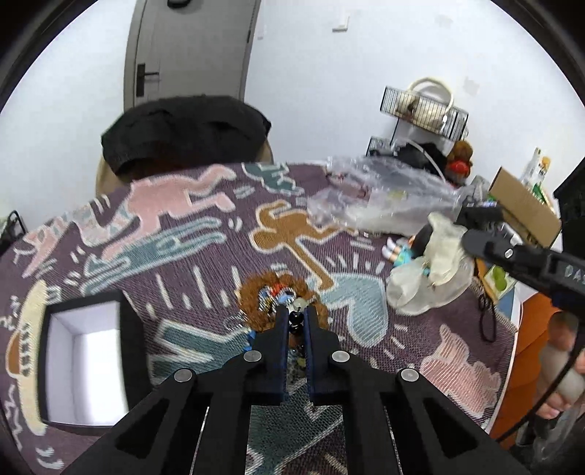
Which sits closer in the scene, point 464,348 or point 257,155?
point 464,348

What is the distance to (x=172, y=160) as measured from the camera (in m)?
0.485

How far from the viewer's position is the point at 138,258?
244 millimetres

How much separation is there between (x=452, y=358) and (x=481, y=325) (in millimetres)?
113

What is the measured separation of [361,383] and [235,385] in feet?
0.136

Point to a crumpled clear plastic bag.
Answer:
(384, 197)

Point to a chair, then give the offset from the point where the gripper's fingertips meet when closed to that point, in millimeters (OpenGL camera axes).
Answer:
(182,131), offset (-292, 356, -341)

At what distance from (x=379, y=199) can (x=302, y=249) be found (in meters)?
0.143

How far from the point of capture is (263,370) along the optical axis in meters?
0.074

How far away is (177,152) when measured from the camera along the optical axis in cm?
48.6

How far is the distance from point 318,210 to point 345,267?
0.094 m

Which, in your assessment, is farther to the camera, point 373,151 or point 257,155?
point 257,155

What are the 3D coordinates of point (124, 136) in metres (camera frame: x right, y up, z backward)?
(-0.417, 0.289, -0.376)

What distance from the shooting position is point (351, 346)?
211mm

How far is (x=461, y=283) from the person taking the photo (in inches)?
5.31

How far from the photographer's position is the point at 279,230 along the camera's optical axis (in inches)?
12.94

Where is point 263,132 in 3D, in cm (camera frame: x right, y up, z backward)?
(-9.0, 35.2, -57.8)

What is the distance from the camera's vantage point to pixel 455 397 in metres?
0.166

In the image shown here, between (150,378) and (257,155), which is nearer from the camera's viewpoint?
(150,378)
